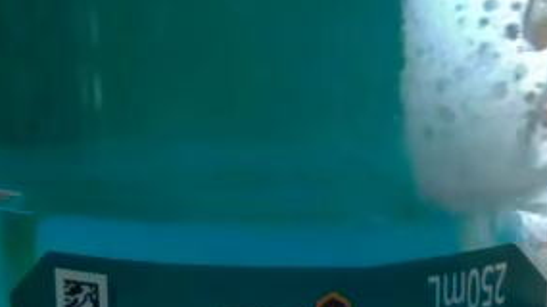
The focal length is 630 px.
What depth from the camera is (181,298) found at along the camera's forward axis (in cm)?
6.8

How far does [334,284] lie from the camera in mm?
67

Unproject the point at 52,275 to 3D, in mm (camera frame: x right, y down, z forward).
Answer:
(-25, 14, 71)

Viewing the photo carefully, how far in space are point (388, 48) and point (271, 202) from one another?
2.1cm

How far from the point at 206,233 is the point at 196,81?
0.016 meters

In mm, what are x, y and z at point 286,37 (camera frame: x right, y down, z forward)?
(1, -13, 67)

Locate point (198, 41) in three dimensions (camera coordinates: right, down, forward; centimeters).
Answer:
(-0.8, -1.2, 6.7)

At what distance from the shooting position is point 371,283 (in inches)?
2.64

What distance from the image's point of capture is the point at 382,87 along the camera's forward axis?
0.068m

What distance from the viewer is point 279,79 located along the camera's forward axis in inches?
2.67

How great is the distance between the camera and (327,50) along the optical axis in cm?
6.7

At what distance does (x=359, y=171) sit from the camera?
6.8cm

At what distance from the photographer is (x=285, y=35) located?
6.7cm

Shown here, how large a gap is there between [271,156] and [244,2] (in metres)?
0.017

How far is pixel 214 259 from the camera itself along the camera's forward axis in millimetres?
67
